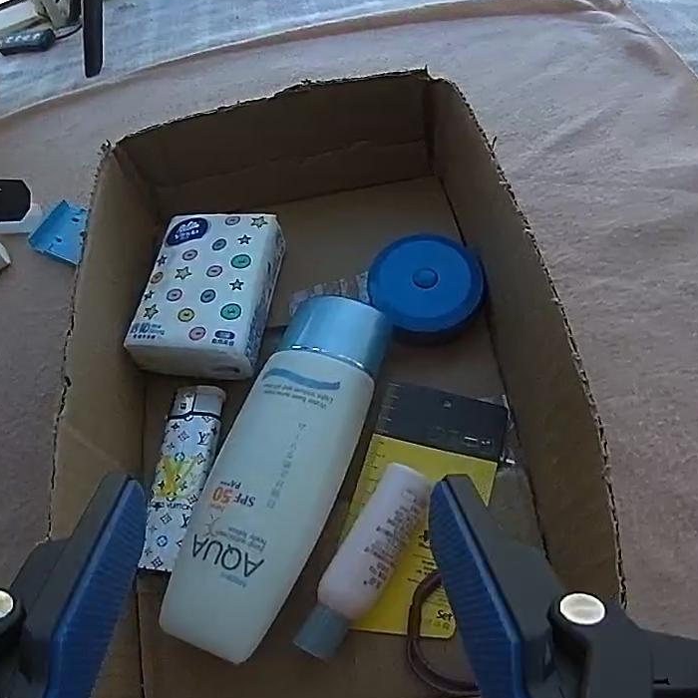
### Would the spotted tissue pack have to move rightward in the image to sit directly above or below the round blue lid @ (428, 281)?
yes

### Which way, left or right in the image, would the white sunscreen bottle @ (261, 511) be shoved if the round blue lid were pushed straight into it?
left

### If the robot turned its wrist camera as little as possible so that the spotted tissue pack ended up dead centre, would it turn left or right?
left

